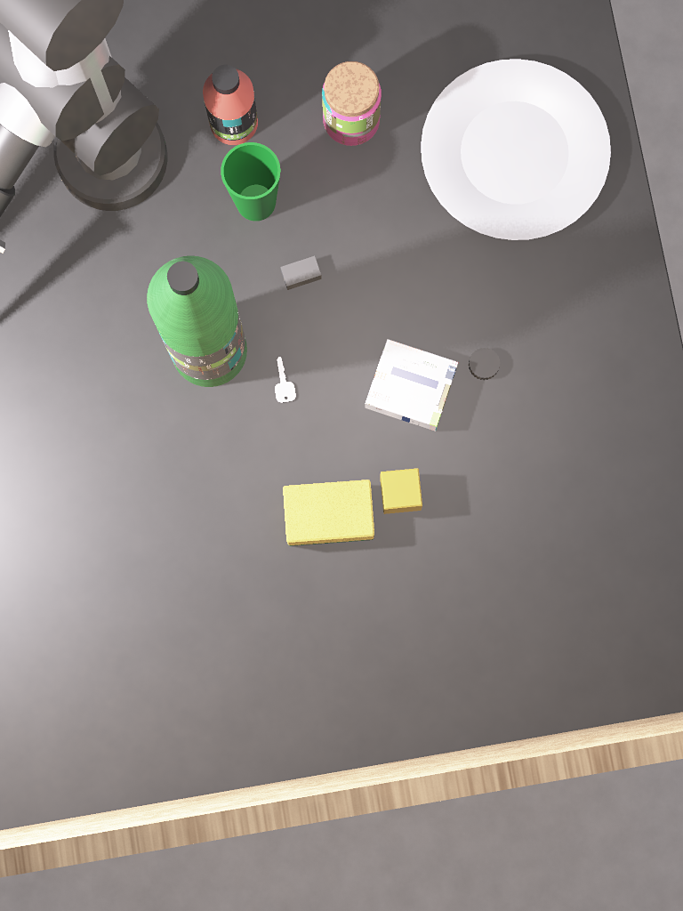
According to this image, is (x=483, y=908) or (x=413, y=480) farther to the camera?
(x=483, y=908)

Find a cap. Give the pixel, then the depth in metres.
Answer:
(484, 364), 1.868 metres

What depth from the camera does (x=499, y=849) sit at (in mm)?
2647

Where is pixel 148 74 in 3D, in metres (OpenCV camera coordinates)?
(-0.230, -0.456, 1.940)

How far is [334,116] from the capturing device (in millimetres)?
1842

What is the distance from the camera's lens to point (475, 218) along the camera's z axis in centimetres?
189.4

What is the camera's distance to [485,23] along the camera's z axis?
1949mm

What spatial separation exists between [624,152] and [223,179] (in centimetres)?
48.4

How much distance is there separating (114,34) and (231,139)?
0.202 m

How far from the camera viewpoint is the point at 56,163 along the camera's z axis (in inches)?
74.31

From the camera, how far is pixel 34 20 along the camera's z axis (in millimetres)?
1441

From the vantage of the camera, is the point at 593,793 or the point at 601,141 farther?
the point at 593,793

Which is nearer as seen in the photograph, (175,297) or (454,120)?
(175,297)

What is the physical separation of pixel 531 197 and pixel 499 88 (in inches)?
5.44

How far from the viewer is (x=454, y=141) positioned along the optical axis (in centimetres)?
191.7

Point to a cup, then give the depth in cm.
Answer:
(252, 179), 189.7 cm

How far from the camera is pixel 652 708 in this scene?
1813mm

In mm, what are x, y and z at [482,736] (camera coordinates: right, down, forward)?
(157, 313, 1809)

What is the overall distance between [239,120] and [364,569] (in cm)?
53.2
